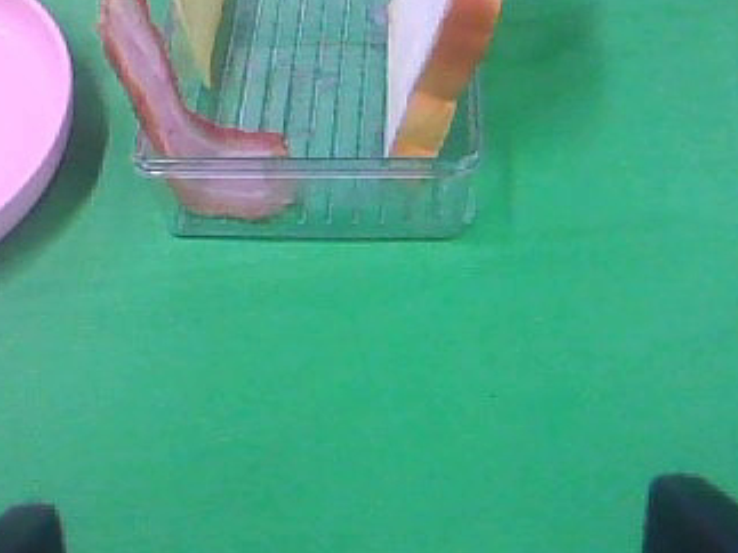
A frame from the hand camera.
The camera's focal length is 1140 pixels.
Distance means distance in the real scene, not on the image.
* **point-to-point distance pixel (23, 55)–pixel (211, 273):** 5.9 in
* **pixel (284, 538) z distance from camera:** 14.9 in
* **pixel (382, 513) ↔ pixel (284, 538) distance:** 1.3 in
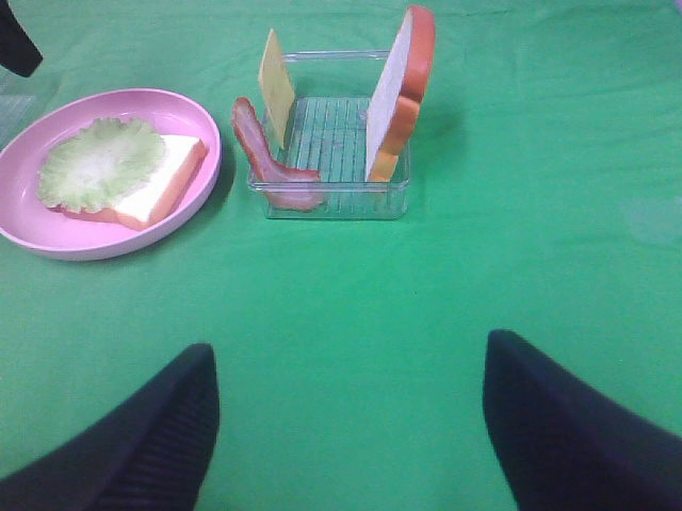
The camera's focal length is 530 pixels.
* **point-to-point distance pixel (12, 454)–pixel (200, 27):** 20.5 in
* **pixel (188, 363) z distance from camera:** 4.1 in
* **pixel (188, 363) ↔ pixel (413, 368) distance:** 11.3 in
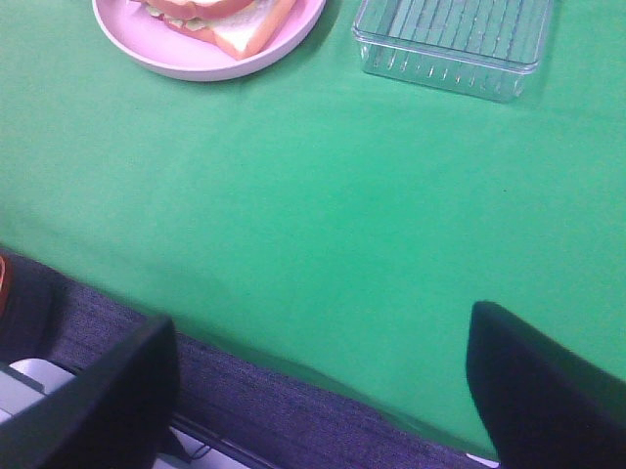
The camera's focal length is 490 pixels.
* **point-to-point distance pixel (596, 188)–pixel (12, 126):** 18.1 in
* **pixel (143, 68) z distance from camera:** 16.7 in
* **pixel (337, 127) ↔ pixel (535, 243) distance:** 6.5 in
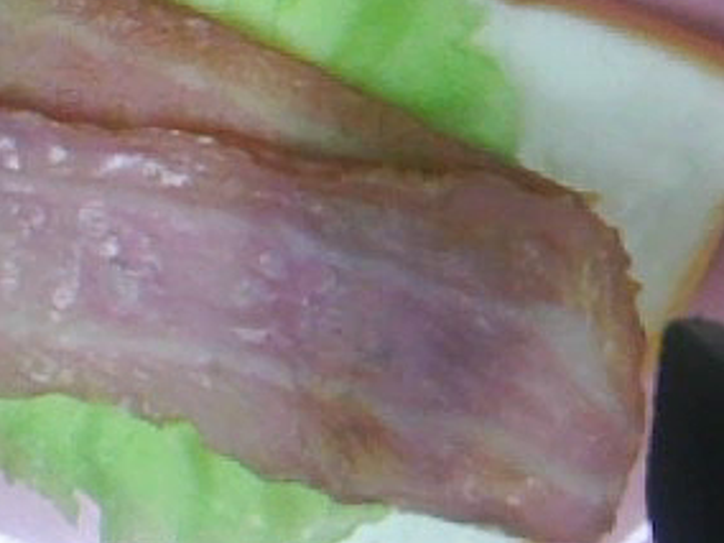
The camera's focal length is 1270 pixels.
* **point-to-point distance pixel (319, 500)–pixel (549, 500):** 1.7 in
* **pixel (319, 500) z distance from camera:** 7.7 in
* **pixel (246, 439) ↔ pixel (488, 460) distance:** 1.4 in
